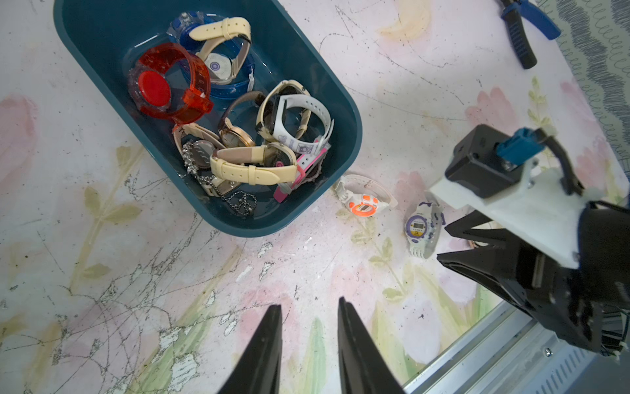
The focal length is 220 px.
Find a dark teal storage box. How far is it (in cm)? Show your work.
Pixel: (121, 22)
Opposite edges: (138, 138), (291, 18)
Size in pixels = √((291 - 138)² + (138 - 18)²) = 194 px
Physical size ≈ 16.4 cm
Distance = focal length · physical size / size in pixels = 220 · 16.4 / 194 = 18.6 cm
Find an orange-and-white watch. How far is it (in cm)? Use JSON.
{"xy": [364, 204], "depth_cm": 23.6}
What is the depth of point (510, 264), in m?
0.155
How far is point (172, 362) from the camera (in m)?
0.194
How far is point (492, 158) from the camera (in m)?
0.130
